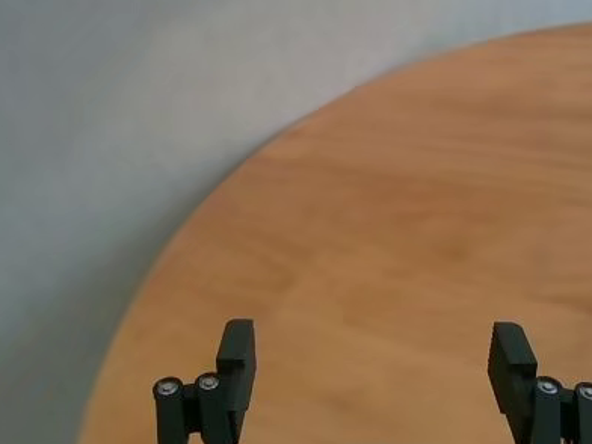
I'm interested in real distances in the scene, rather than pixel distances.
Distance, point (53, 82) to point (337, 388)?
Looks like 26.9 centimeters.

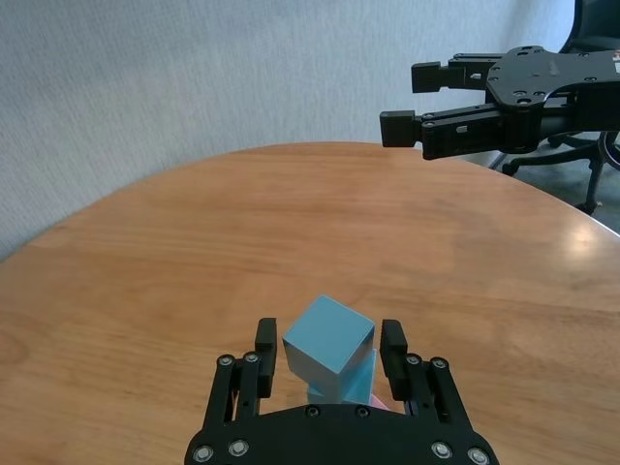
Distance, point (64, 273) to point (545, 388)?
Looks like 39.0 centimeters.

